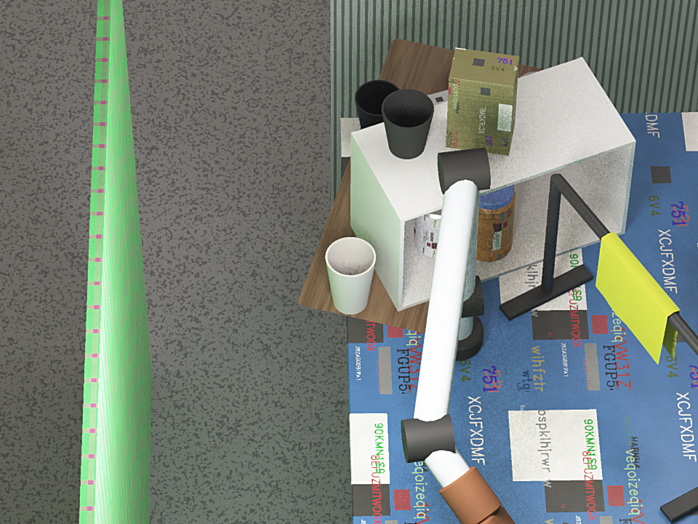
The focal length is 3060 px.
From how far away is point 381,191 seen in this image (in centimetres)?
472.5

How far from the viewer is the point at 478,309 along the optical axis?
471.3 centimetres

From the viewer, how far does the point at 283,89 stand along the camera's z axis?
611.4 cm

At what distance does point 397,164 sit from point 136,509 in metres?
0.770

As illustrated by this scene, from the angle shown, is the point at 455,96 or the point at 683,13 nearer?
the point at 455,96

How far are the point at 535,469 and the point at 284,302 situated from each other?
3.968ft

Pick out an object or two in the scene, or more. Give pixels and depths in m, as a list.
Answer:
- cup (407, 121): 4.765 m

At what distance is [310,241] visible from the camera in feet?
19.277

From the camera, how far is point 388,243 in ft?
15.683

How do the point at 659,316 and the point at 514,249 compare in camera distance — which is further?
the point at 514,249

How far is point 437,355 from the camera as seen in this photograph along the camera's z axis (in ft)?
14.451

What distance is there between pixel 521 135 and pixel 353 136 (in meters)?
0.263

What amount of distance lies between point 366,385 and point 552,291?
13.60 inches

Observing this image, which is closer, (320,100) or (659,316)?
(659,316)

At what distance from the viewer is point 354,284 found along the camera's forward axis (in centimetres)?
477.7

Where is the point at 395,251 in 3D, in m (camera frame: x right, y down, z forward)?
(0.073, -0.016, 4.755)

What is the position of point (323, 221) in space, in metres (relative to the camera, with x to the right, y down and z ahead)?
(-0.050, -0.078, 5.906)

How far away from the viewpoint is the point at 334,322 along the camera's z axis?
5757 millimetres
